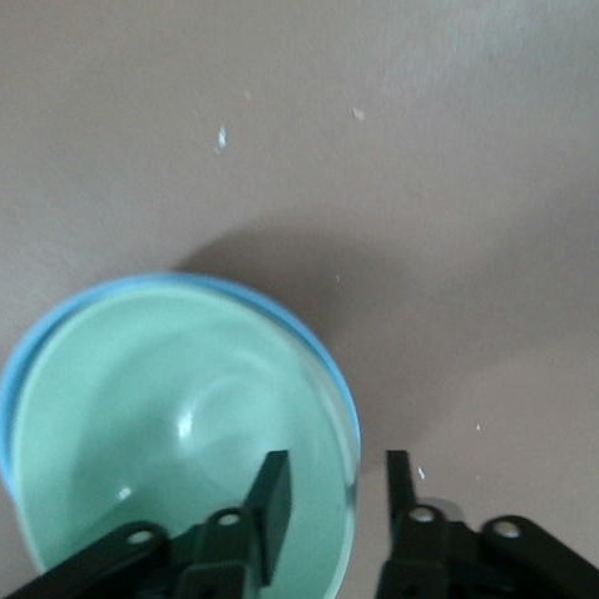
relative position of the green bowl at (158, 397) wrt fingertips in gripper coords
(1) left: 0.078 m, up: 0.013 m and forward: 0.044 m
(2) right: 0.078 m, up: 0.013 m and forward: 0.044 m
(1) left: 0.078 m, up: 0.013 m and forward: 0.044 m
